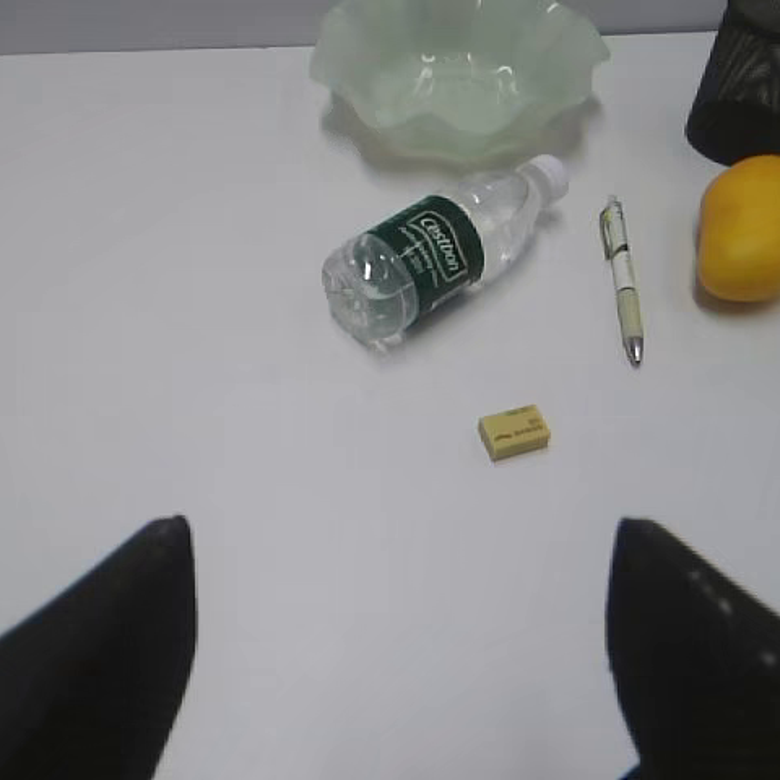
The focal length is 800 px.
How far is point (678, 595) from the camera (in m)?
0.094
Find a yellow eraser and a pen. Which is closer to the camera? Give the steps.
Yellow eraser: pixel (515, 431), depth ~ 41.1 cm
Pen: pixel (613, 223), depth ~ 52.1 cm
Depths: 41.1 < 52.1
Answer: yellow eraser
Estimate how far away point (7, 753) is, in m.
0.065
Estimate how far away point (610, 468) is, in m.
0.410
